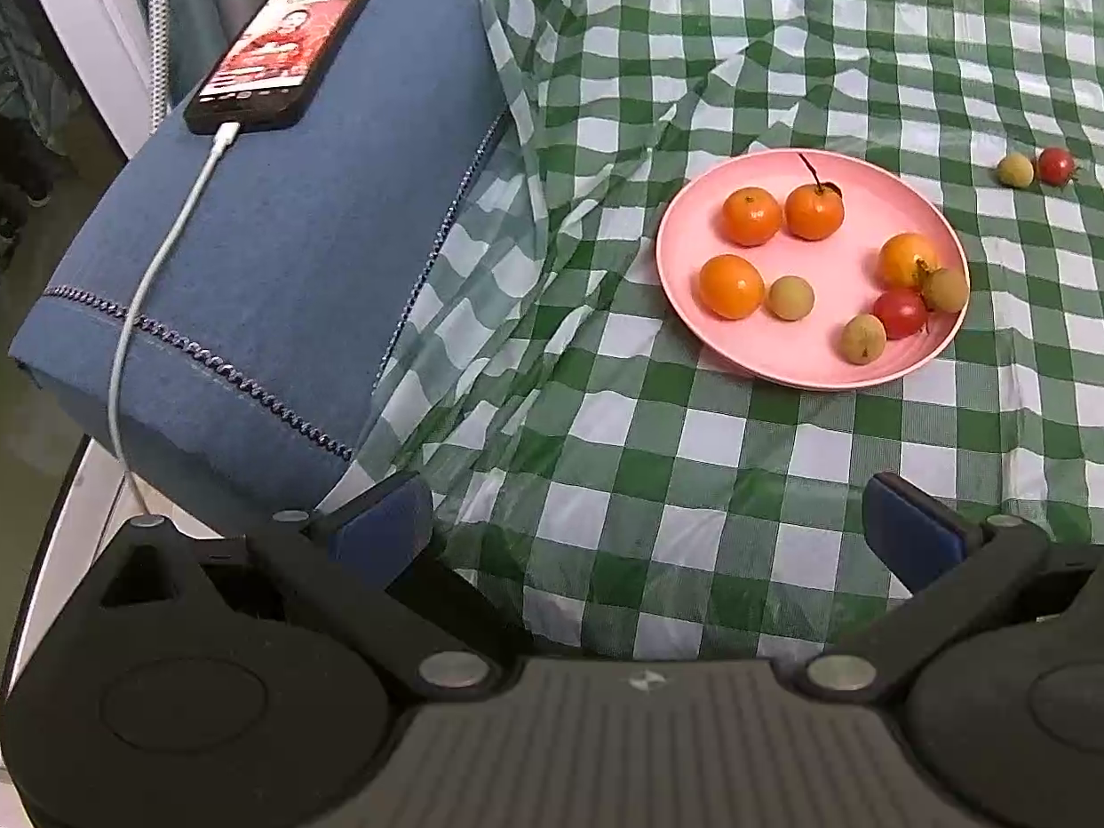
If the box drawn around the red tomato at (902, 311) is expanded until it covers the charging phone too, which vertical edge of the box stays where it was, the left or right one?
right
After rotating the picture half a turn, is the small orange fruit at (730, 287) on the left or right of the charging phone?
left
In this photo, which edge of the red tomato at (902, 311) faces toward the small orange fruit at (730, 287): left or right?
left
